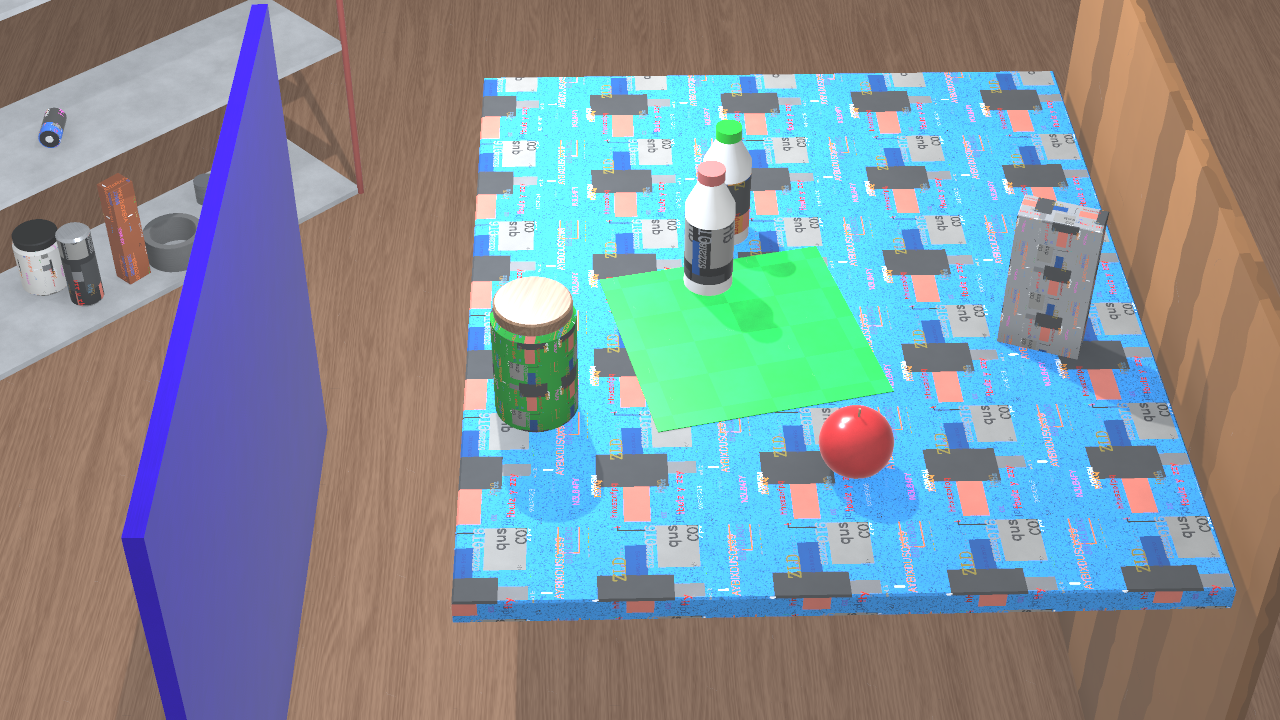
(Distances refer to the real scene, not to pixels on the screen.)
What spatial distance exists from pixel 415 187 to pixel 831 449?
5.313 feet

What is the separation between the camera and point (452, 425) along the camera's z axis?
2.875 metres

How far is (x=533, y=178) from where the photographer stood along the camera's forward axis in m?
2.292

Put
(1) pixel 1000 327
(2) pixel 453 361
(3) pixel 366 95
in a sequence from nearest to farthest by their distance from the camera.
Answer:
(1) pixel 1000 327 → (2) pixel 453 361 → (3) pixel 366 95

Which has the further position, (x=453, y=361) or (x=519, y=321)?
(x=453, y=361)

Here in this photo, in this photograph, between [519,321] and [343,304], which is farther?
[343,304]

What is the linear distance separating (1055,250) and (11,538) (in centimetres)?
153.9

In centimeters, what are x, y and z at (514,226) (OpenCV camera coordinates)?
(-14.5, -15.4, 222.0)

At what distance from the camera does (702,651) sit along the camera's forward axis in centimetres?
254.3

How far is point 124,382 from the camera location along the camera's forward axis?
2946 millimetres

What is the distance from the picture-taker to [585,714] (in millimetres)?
2462

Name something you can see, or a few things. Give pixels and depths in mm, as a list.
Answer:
- box (1051, 276): 1988 mm

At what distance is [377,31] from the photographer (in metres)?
3.727

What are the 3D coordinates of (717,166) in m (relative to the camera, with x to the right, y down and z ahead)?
(0.083, -0.206, 2.047)

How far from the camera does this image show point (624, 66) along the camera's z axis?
3.634 m

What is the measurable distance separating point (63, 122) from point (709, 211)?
1300 millimetres

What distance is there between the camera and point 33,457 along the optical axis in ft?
9.250

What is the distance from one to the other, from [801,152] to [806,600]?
28.54 inches
